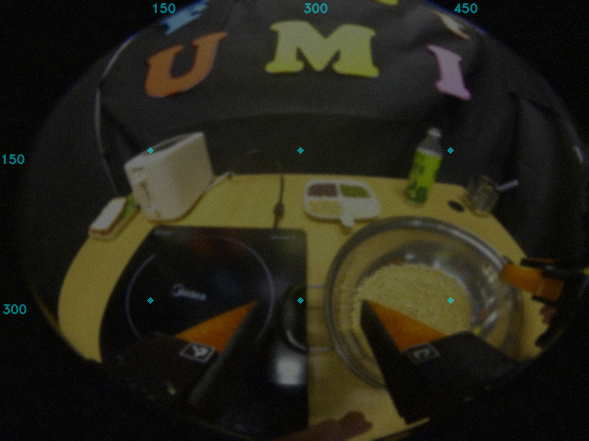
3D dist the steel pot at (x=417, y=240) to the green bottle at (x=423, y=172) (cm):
19.6
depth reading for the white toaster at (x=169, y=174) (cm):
31.9
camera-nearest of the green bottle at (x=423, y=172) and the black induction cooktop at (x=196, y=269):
black induction cooktop
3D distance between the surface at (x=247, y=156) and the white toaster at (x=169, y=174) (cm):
31.5
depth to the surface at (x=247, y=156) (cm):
59.1
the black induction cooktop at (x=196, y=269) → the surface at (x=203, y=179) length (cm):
32.4
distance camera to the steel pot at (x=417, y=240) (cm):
23.5
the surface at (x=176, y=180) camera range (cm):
33.7
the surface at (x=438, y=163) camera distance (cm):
30.5
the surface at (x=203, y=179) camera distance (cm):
45.3
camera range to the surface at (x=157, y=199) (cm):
32.6
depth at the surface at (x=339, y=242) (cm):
30.3
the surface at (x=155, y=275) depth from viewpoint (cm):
19.9
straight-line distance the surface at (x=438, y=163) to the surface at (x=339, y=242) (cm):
28.0
